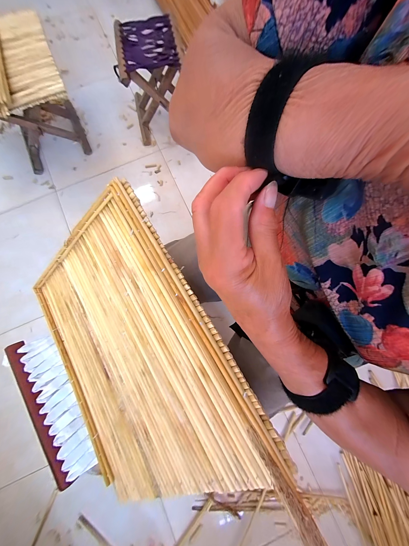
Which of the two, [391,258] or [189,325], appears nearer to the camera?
[391,258]

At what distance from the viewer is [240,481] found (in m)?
0.23

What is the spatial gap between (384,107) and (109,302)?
37.0 centimetres

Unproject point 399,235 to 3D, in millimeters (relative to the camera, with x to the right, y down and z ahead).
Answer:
(137, -26, 131)

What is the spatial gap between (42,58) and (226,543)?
1664mm

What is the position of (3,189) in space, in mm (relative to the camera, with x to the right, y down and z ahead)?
(-845, -353, 787)

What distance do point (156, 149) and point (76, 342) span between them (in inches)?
32.08

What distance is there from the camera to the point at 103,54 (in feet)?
2.96

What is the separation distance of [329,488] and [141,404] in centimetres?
77.7

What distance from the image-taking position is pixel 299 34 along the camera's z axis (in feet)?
0.40

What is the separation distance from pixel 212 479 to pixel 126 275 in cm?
31.5

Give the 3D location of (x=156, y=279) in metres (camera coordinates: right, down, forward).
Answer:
(-0.070, 0.010, 0.277)

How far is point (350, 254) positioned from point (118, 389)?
1.326 ft

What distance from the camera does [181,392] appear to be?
0.892 feet

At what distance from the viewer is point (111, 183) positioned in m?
0.29

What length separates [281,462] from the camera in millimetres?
212

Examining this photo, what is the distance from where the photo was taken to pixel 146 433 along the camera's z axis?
310mm

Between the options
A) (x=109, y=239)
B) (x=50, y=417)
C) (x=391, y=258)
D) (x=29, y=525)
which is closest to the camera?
(x=391, y=258)

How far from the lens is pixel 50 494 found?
23.58 inches

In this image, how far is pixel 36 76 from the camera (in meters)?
0.59

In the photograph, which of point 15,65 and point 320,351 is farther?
point 15,65

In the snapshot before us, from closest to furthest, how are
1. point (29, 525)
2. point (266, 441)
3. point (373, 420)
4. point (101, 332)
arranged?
point (373, 420) < point (266, 441) < point (101, 332) < point (29, 525)

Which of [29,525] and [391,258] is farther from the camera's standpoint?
[29,525]
